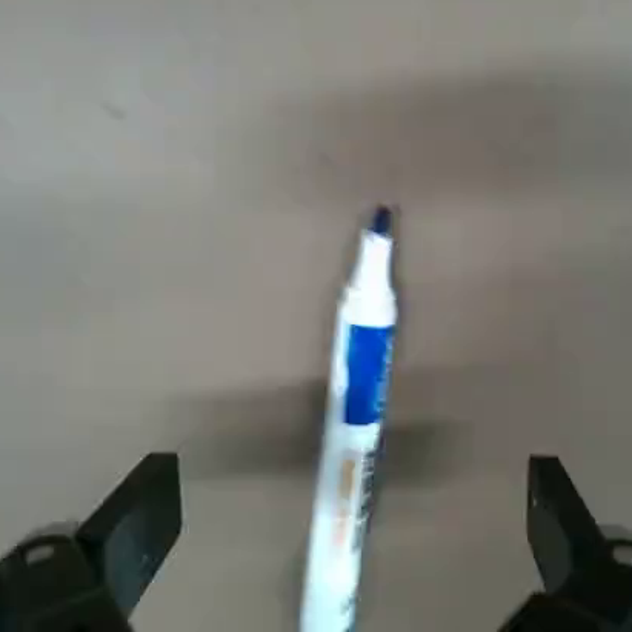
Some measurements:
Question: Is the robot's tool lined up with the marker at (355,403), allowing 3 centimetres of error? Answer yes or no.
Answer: yes

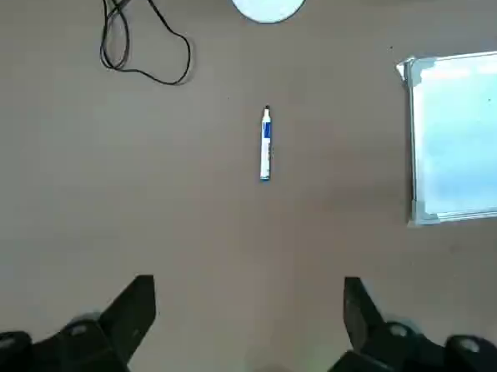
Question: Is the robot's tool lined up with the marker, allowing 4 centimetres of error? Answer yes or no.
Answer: no

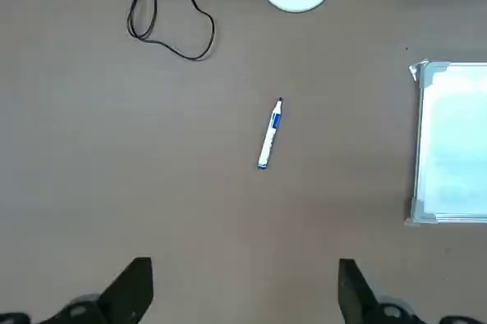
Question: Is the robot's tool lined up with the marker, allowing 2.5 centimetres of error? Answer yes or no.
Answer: no

